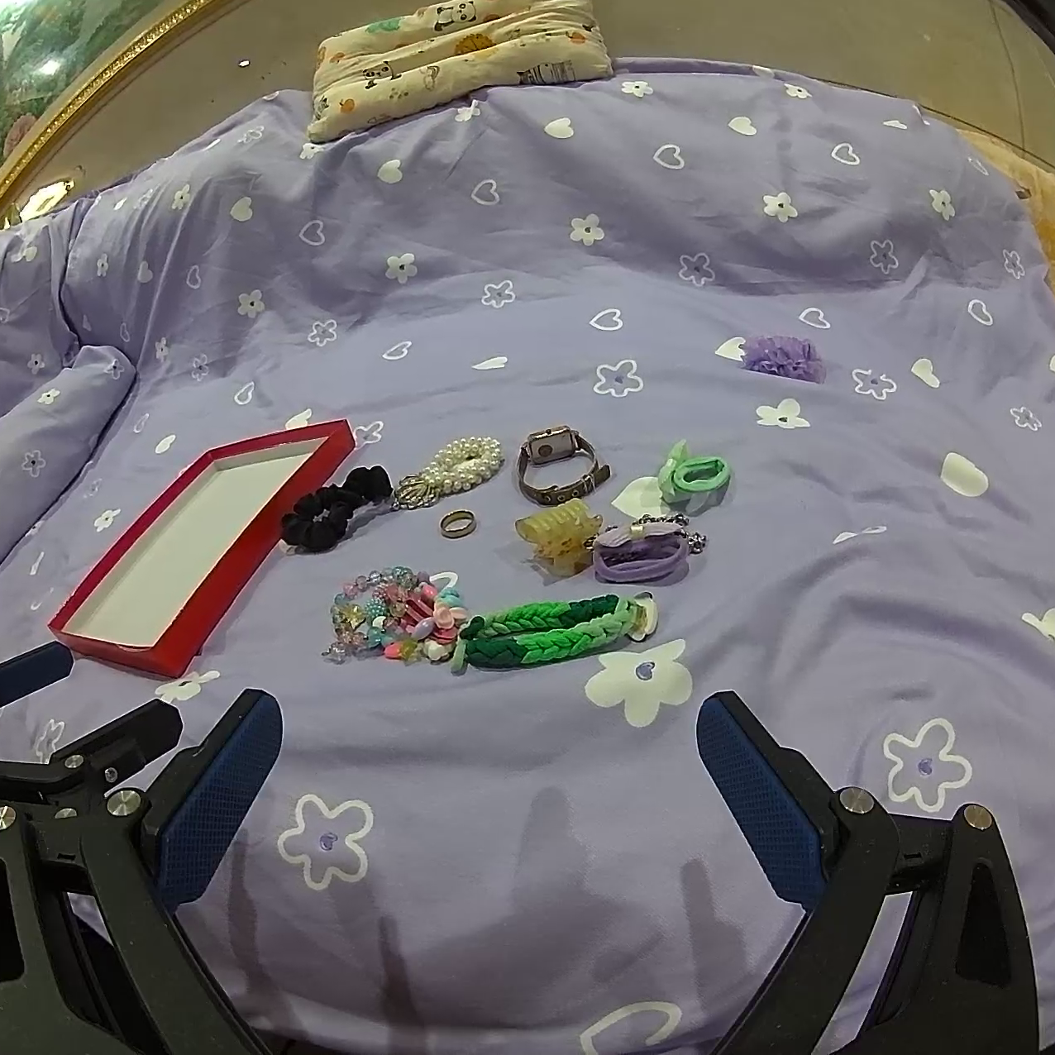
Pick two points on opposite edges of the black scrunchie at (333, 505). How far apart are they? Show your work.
Actual size: about 9.0 cm
Edge pixels: (287, 546), (383, 468)
Size in the image = sqrt((383 - 287)^2 + (546 - 468)^2) = 124 px
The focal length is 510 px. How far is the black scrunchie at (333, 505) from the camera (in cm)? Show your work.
Distance = focal length * actual size / size in the image = 510 * 9.0 / 124 = 37.0 cm
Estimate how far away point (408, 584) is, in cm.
27.5
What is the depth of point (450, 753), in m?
0.188
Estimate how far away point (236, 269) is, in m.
0.610
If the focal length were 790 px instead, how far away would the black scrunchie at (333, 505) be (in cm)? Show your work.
Distance = focal length * actual size / size in the image = 790 * 9.0 / 124 = 57.3 cm
